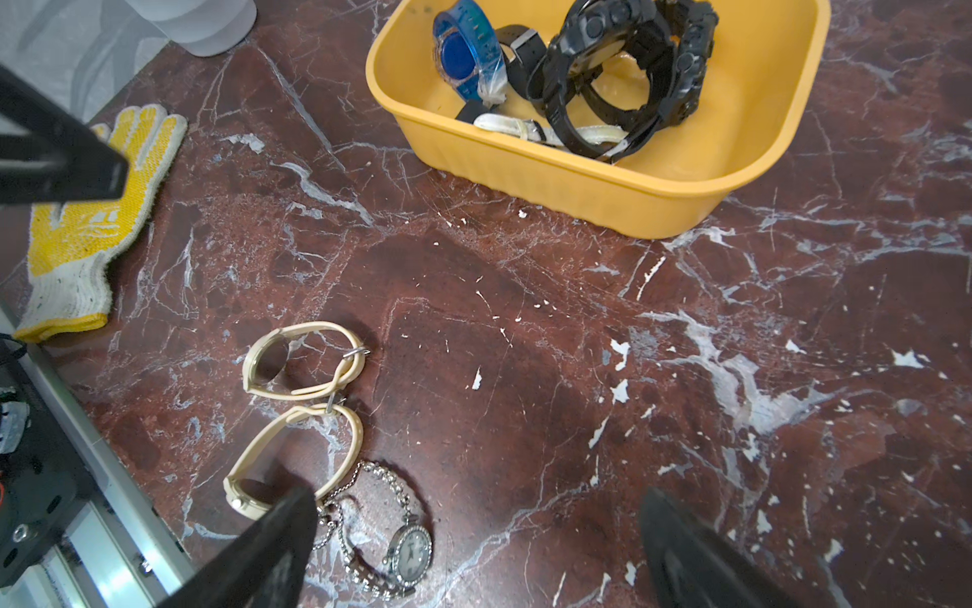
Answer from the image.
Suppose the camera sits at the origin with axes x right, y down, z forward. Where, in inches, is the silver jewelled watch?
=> (-1.4, 5.0, 7.1)
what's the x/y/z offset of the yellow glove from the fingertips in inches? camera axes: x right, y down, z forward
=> (-13.8, -4.4, 8.2)
